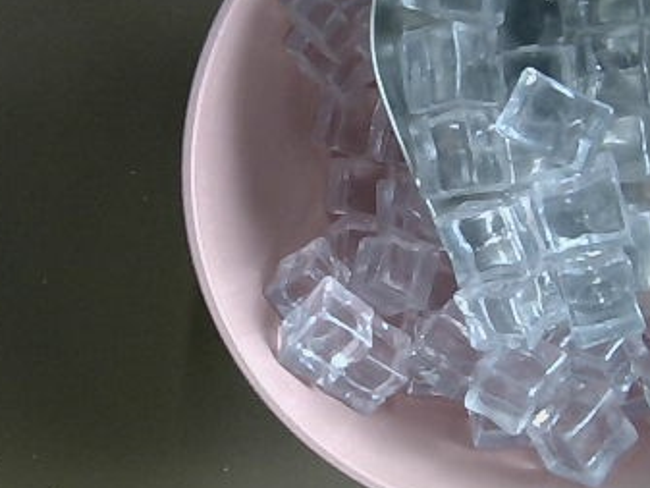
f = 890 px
Measured from the camera, the surface at (608, 427) is 269 mm away.
For the surface at (502, 56) versus the surface at (166, 155), closer to the camera is the surface at (502, 56).
The surface at (384, 278) and the surface at (215, 386) differ in depth, and the closer of them is the surface at (384, 278).
